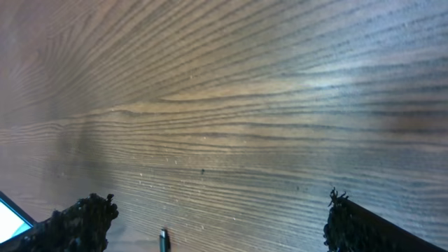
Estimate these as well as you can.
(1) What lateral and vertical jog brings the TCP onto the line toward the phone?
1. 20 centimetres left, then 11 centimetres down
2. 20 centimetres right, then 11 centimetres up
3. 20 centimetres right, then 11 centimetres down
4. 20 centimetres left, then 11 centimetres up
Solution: 1.
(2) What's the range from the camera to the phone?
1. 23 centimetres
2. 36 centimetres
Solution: 1.
